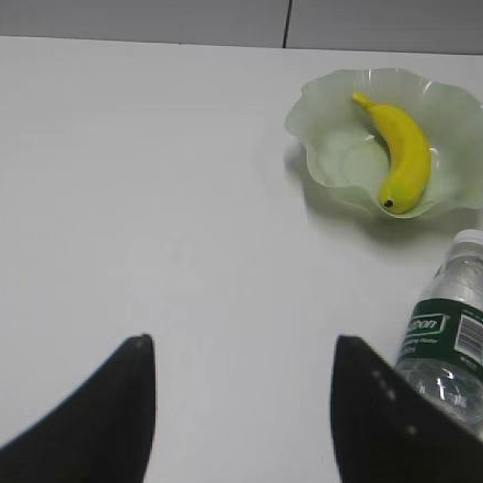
<question>Does shifting the gripper rightward move it toward the banana? Yes or no?</question>
<answer>Yes</answer>
<question>what sideways direction should the bottle move in to be centred in the image horizontally?</question>
<answer>left</answer>
<question>Considering only the image's vertical axis, to reach the banana, which way does the bottle need to move?</question>
<answer>up</answer>
